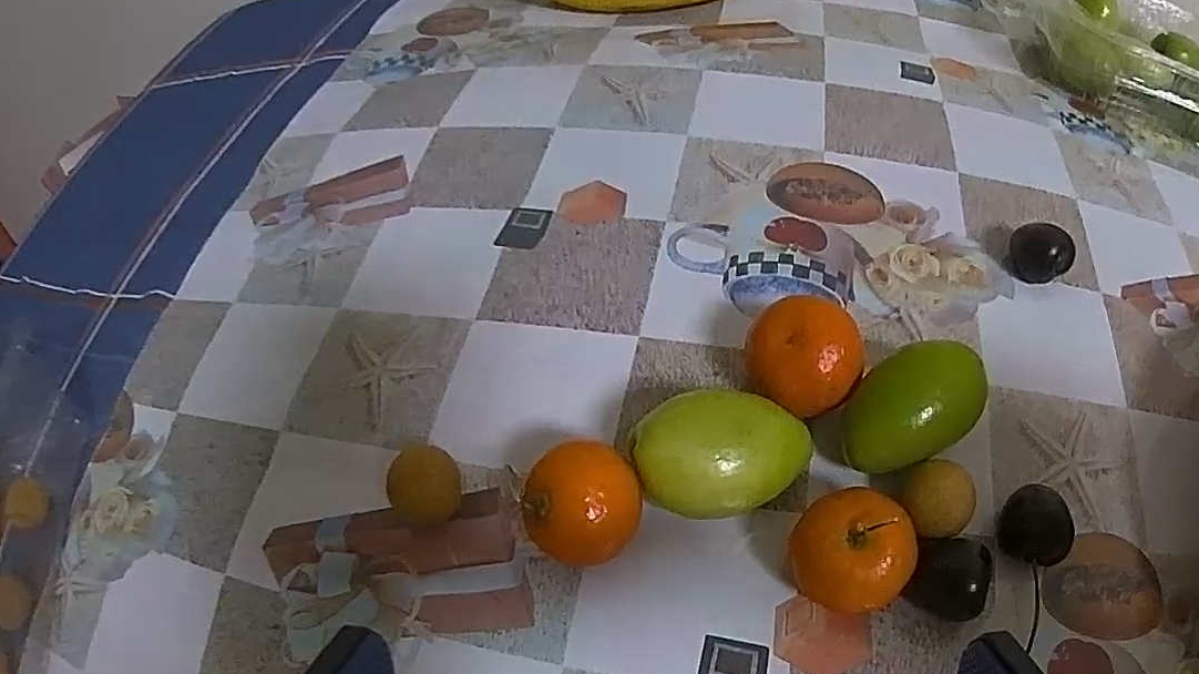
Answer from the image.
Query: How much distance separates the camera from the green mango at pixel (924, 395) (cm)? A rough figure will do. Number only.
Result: 20
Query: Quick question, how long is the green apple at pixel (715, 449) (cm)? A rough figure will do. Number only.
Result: 5
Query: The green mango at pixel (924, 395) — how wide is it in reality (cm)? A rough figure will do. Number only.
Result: 3
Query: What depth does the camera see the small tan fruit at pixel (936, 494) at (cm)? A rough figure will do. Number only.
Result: 20
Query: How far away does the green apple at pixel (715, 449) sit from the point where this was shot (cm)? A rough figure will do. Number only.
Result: 19
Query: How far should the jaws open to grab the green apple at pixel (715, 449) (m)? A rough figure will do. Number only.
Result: 0.04
